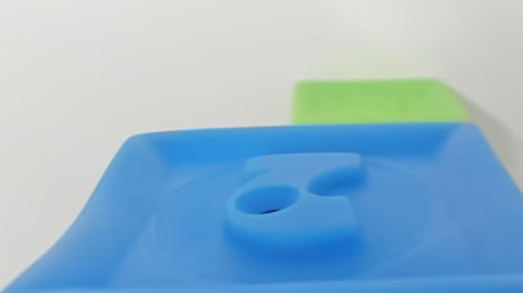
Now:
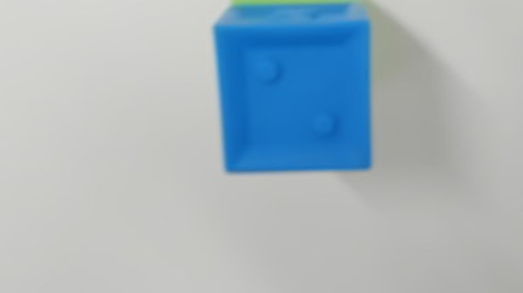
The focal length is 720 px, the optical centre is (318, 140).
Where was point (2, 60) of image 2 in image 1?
[0, 184]
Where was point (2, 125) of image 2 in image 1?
[3, 262]
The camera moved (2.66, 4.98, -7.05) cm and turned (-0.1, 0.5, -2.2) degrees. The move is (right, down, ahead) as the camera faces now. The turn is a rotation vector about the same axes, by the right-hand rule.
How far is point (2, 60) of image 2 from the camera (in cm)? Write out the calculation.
In image 1: (0, 184)
Lens distortion: small
With the camera's turn undone = (0, 184) rotated by (0.1, -0.5, 2.2) degrees = (-9, 171)
Disparity in y = 171 - 60 = 111 px
Pixels from centre = 171 - 140 = 31 px
Depth = (focal length * move down - pixels from centre * move ahead) / disparity = (720 * 4.98 - 31 * (-7.05)) / 111 = (3585.6 - (-218.55)) / 111 = 3804.15 / 111 = 34.3 cm
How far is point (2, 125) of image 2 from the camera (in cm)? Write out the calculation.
In image 1: (3, 262)
Lens distortion: small
With the camera's turn undone = (3, 262) rotated by (0.1, -0.5, 2.2) degrees = (-9, 249)
Disparity in y = 249 - 125 = 124 px
Pixels from centre = 249 - 140 = 109 px
Depth = (focal length * move down - pixels from centre * move ahead) / disparity = (720 * 4.98 - 109 * (-7.05)) / 124 = (3585.6 - (-768.45)) / 124 = 4354.05 / 124 = 35.1 cm
